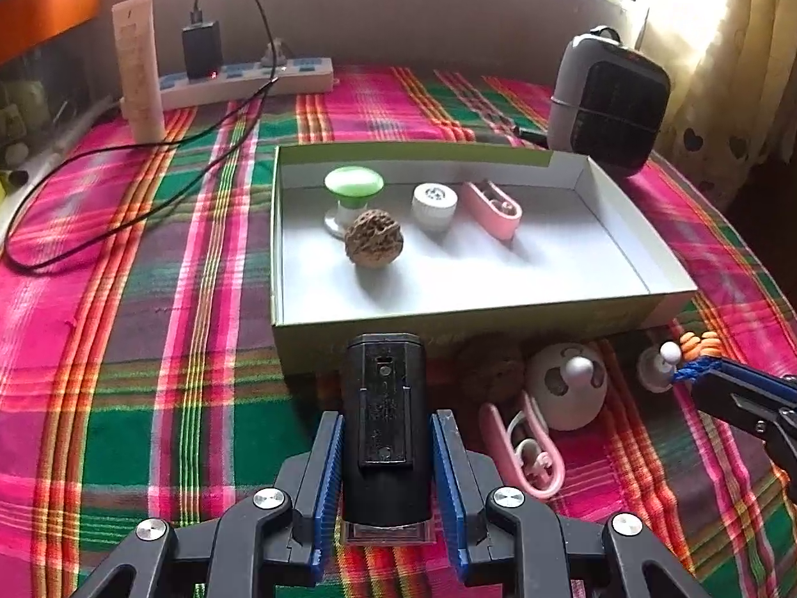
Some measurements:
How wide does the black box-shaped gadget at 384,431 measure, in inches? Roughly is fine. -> 1 in.
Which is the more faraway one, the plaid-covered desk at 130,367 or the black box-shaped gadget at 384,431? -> The plaid-covered desk.
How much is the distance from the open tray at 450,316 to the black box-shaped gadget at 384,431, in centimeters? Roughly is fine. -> 6 cm.
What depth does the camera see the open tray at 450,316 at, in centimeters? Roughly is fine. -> 15 cm.
